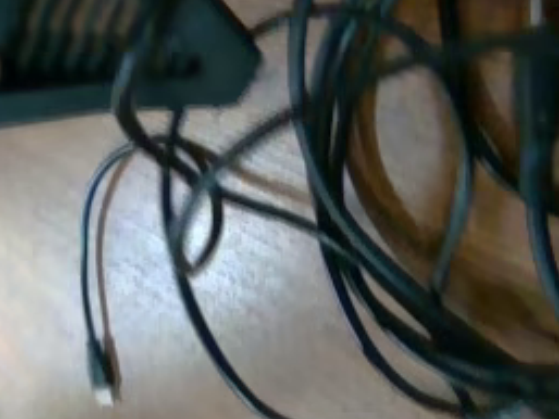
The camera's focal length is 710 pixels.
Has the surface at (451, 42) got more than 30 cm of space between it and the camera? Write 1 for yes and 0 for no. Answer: 0
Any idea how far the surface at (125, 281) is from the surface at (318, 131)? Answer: Looks like 12.6 cm.
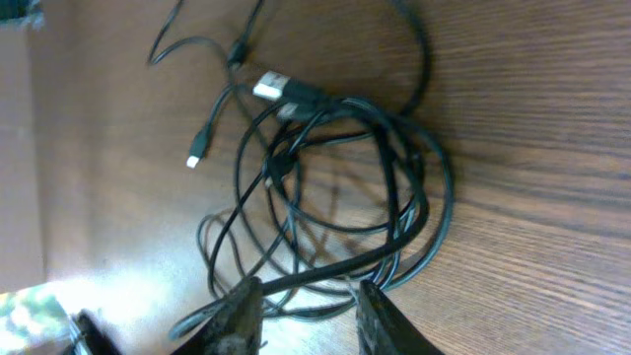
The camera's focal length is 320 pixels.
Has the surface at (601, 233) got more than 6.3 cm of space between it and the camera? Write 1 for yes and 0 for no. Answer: 1
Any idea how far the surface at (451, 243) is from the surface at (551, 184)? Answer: Looks like 4.7 cm.
